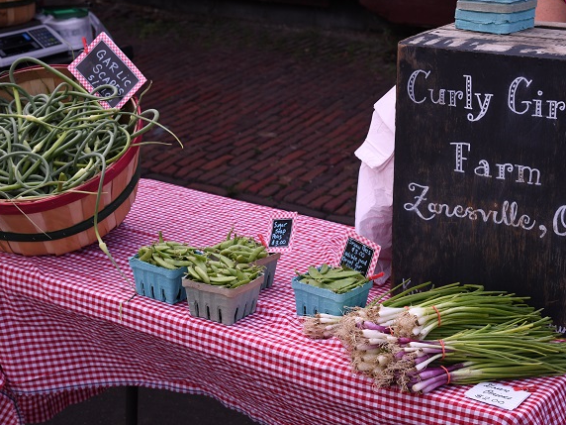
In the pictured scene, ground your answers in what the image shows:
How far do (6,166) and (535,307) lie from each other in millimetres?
1528

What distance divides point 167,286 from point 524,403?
960mm

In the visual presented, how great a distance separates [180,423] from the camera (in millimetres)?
3811

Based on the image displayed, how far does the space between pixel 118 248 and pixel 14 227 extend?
32 cm

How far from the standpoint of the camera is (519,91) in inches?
82.9

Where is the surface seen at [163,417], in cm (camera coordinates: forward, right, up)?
(385, -49, -85)

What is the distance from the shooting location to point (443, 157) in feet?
7.41

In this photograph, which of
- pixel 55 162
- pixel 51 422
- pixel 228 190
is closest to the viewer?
pixel 55 162

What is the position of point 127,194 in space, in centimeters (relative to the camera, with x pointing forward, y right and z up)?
(281, -47, 5)

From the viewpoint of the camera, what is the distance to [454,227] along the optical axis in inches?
90.8

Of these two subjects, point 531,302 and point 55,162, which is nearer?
point 531,302

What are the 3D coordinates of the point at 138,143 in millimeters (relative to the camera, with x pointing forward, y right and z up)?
(2727, -424, 203)

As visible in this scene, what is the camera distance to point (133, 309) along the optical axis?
247 centimetres

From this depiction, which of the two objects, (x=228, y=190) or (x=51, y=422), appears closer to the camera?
(x=51, y=422)

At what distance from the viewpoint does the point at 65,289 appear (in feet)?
8.51

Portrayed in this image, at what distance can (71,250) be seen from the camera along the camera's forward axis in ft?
9.10

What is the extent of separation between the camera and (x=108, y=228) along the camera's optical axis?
281 cm

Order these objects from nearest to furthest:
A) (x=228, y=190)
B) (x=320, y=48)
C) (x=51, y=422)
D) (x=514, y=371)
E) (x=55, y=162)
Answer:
(x=514, y=371)
(x=55, y=162)
(x=51, y=422)
(x=228, y=190)
(x=320, y=48)

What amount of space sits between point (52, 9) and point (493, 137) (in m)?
3.98

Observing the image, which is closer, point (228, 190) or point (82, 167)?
point (82, 167)

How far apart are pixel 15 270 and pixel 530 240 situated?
145 centimetres

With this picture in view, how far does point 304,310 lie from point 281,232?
449 millimetres

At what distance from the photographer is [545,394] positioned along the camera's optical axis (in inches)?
78.4
